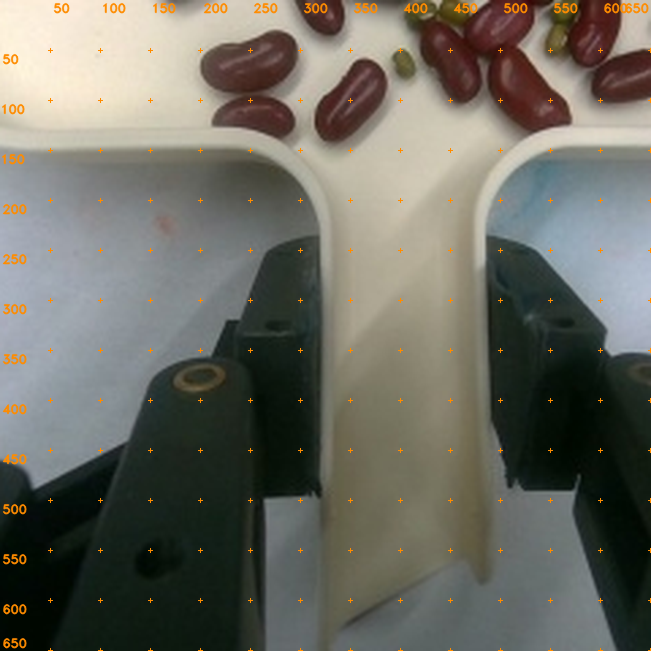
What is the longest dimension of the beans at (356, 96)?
I'd say 14 millimetres.
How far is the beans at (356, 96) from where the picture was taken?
92 millimetres.
